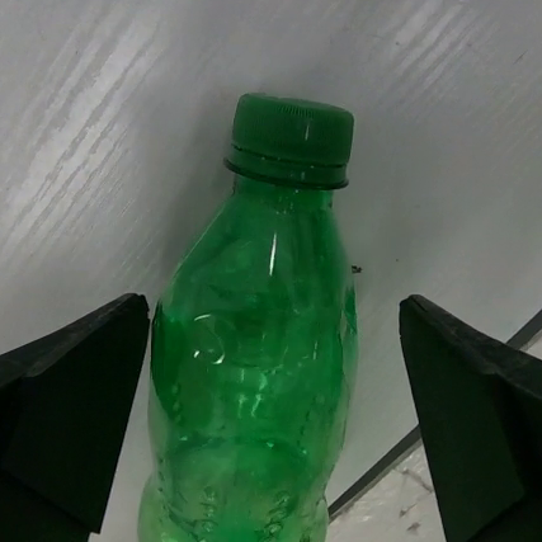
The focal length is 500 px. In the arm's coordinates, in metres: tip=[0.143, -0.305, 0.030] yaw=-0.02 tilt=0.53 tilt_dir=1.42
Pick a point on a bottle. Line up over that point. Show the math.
Bottle: at (254, 338)
Where the gripper would land: (273, 298)
Gap right in the picture ≈ -0.006 m
Gap up in the picture ≈ 0.005 m, after correcting for the viewing angle (in raw pixels, the point is below the landing spot)
Picture right, in the arm's axes = (cos(yaw), sin(yaw)) = (cos(-0.02), sin(-0.02)) = (1.000, -0.020)
Picture up, in the arm's axes = (-sin(yaw), cos(yaw)) = (0.020, 1.000)
Move = gap right × picture right + gap up × picture up = -0.006 × (1.000, -0.020) + 0.005 × (0.020, 1.000) = (-0.006, 0.005) m
New position = tip + move = (0.143, -0.305) + (-0.006, 0.005) = (0.137, -0.300) m
Distance to move = √((-0.006)² + 0.005²) = 0.008 m
Lined up before moving (within 0.02 m)? 0.008 < 0.02, so yes
